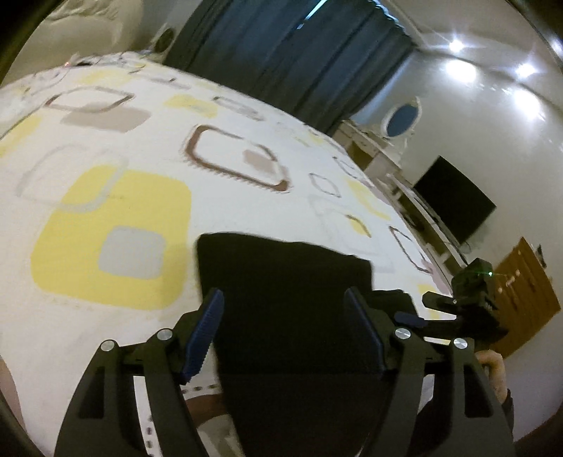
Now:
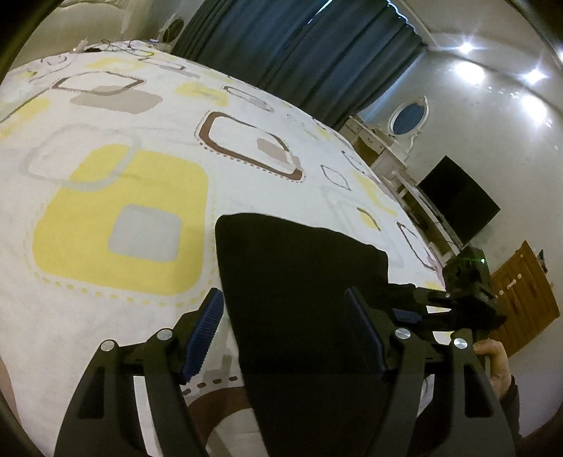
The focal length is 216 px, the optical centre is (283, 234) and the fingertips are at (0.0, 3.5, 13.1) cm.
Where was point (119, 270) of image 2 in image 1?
[108, 287]
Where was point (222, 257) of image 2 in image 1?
[203, 273]
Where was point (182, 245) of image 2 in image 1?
[165, 263]
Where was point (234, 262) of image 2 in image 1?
[216, 277]
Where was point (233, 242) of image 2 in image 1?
[214, 259]
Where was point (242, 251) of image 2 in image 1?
[221, 267]
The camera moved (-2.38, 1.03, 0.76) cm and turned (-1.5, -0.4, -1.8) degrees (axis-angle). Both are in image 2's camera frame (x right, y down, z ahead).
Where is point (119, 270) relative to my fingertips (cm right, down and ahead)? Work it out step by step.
Match in image 1: (108, 287)
Lens distortion: too large to triangulate
Depth by eye ~ 13.5 cm
Right of the camera ~ -13.3 cm
Down from the camera ~ 2.9 cm
Offset = (right, down, depth) - fingertips = (-13.3, 2.9, 13.5) - (0.0, 3.5, 13.1) = (-13.3, -0.6, 0.4) cm
Would the fingertips close on that exact spot? no
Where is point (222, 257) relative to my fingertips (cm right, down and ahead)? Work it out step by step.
Match in image 1: (203, 273)
Lens distortion: too large to triangulate
Depth by eye ~ 20.0 cm
Right of the camera ~ -5.9 cm
Down from the camera ~ 2.2 cm
Offset = (right, down, depth) - fingertips = (-5.9, 2.2, 20.0) - (0.0, 3.5, 13.1) = (-5.9, -1.3, 6.9) cm
Would the fingertips close on that exact spot? no
